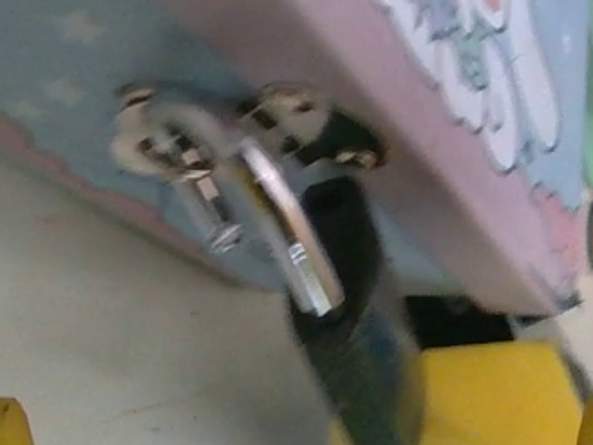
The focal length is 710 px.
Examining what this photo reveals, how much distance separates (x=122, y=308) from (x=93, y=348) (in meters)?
0.010

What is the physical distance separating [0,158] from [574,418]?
0.357 feet

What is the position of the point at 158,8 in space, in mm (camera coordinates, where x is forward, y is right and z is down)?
(73, -14, -22)

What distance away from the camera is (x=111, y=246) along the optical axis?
0.488 feet

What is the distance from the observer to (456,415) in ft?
0.379

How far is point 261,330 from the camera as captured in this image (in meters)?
0.191

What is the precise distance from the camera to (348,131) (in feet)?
0.282

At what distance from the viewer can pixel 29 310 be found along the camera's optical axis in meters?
0.133

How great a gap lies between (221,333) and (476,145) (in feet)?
0.305

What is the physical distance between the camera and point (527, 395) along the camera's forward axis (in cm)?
12.2

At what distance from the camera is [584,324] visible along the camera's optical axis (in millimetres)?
471

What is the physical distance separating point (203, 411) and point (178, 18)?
119 mm

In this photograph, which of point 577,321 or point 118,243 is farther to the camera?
point 577,321

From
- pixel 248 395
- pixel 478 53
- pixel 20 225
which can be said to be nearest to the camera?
pixel 478 53

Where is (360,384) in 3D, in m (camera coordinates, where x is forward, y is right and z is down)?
(0.091, 0.008, 0.020)

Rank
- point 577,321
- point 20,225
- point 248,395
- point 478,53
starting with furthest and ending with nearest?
point 577,321 > point 248,395 > point 20,225 > point 478,53

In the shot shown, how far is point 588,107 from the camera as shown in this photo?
1.396 ft

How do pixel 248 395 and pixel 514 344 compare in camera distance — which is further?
pixel 248 395

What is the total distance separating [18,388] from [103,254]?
0.099 feet

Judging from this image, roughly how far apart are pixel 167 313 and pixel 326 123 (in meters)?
0.090

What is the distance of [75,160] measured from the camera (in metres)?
0.118

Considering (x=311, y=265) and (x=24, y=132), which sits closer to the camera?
(x=311, y=265)

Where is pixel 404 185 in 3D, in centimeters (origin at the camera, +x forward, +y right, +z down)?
(10.0, 1.5, -0.5)
